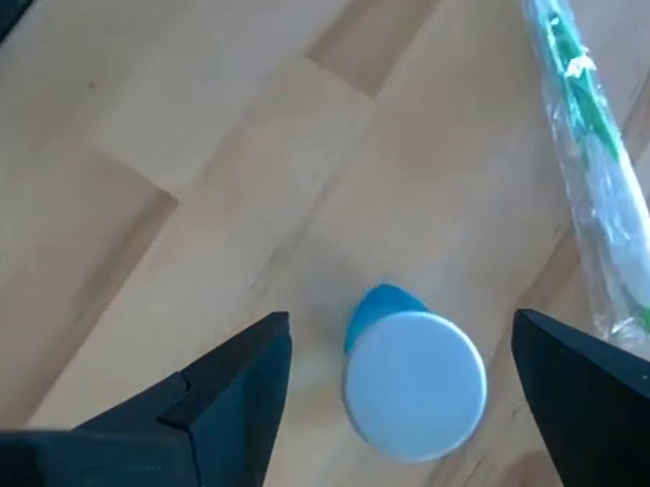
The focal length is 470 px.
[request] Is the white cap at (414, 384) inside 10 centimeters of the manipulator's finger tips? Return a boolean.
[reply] true
